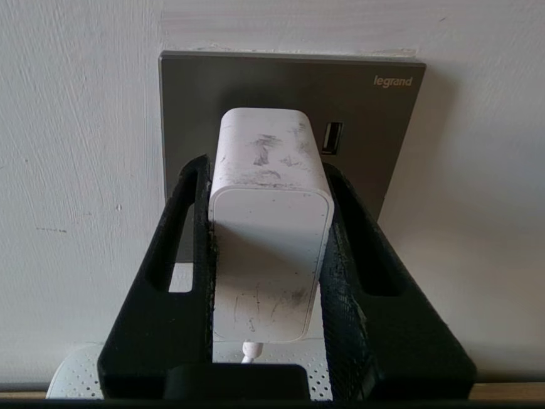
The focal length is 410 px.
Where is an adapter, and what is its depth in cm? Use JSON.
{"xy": [270, 221], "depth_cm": 10.1}
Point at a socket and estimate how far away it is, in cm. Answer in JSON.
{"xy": [364, 113], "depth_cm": 14.3}
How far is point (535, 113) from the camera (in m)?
0.158
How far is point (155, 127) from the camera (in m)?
0.153
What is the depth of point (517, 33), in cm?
14.3
